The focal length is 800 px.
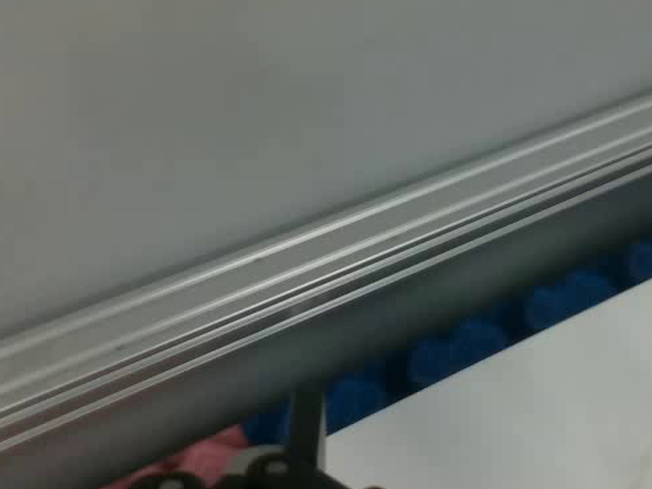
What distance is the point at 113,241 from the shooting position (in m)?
0.45

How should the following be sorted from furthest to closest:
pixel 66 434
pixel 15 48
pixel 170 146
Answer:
pixel 66 434 > pixel 170 146 > pixel 15 48

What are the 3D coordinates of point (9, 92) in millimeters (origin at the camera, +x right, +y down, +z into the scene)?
(-131, -64, 346)

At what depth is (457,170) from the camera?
55.6 centimetres

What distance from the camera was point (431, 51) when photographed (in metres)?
0.46

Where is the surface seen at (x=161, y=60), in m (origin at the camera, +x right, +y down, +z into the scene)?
(-0.075, -0.084, 0.372)

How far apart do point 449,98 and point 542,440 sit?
22.8 centimetres

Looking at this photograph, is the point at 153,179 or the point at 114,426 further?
the point at 114,426

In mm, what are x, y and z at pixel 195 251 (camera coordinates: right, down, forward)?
(-79, 4, 493)

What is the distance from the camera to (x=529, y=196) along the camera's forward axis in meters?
0.56

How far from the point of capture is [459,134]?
0.54 meters

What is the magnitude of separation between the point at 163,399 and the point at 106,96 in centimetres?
24.2

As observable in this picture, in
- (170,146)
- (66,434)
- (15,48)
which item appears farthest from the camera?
(66,434)

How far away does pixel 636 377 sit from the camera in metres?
0.55

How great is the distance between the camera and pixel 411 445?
0.50 m

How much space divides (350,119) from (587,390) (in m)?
0.25

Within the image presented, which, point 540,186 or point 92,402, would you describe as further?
point 540,186

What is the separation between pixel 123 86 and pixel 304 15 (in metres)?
0.09

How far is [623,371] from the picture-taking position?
0.55 metres

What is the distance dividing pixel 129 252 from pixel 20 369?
8.6 centimetres

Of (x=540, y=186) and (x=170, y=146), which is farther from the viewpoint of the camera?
(x=540, y=186)

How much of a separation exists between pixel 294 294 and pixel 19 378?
0.542 feet

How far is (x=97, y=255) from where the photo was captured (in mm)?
450
